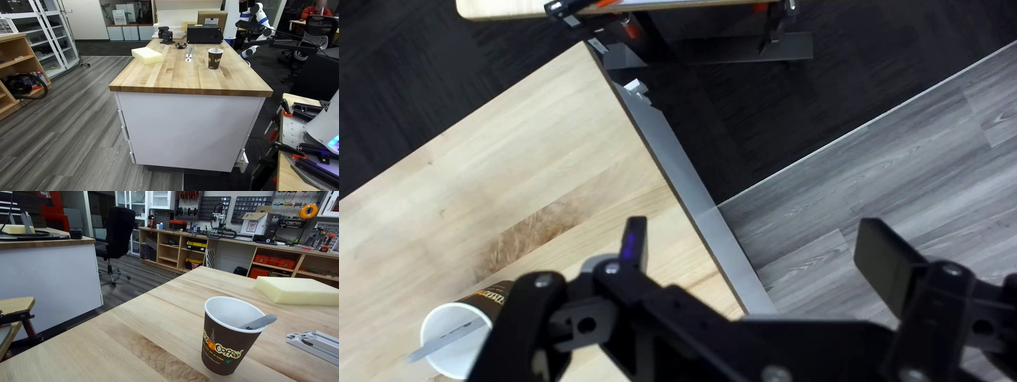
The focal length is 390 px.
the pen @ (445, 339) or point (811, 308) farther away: Point (811, 308).
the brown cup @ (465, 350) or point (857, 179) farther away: Point (857, 179).
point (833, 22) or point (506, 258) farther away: Point (833, 22).
